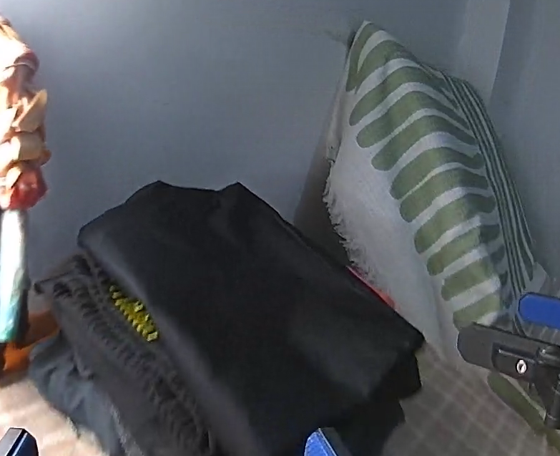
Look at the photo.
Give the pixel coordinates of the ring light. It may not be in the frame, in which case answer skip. skip
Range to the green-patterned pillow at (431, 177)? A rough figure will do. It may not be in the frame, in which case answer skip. The green-patterned pillow at (431, 177) sits about 25 inches away.
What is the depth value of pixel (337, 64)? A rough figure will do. Roughly 27 inches.
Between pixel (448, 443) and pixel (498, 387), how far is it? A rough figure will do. 7 inches or so.
